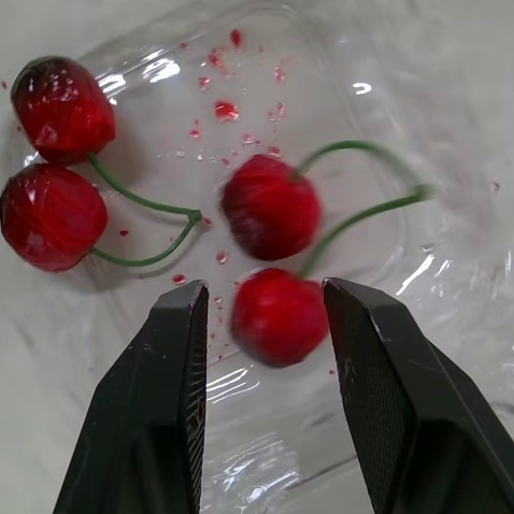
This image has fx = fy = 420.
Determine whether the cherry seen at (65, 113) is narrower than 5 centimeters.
Yep

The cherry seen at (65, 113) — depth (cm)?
12.1 centimeters

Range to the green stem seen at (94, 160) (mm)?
137 millimeters

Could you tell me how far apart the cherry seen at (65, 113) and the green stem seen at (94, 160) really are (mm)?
19 millimeters

